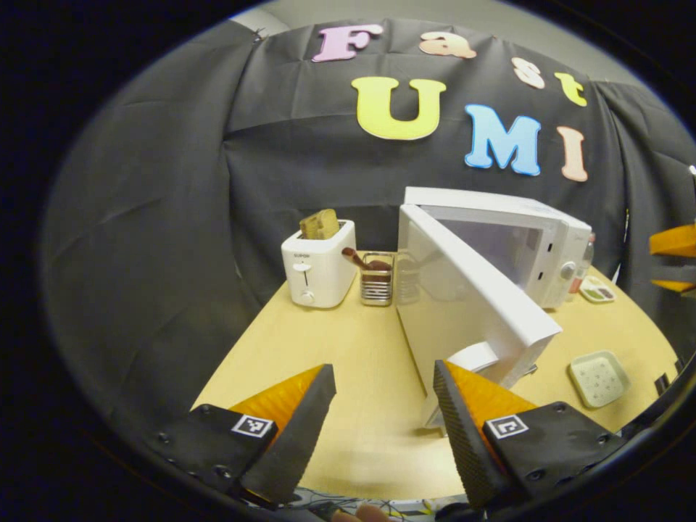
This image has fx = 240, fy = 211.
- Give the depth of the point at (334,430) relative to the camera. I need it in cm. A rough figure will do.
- 25 cm
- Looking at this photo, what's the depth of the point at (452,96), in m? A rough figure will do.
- 0.62 m
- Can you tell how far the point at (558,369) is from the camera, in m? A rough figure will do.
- 0.26 m
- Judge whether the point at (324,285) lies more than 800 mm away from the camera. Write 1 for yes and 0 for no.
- 0
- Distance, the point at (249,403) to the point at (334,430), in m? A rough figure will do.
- 0.25 m
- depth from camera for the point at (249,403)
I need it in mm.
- 89 mm
